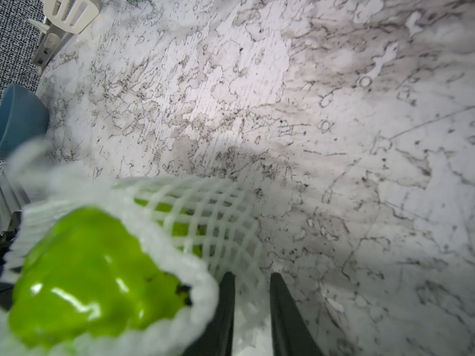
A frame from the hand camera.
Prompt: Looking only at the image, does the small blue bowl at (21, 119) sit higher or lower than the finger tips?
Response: higher

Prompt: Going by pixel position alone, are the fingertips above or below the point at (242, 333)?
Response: above

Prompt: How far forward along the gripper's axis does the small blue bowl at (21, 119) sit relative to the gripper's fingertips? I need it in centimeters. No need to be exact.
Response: 24cm

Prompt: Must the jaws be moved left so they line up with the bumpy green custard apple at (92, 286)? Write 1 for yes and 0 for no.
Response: 1

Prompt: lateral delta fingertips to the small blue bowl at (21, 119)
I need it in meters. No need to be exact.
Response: left 0.36m

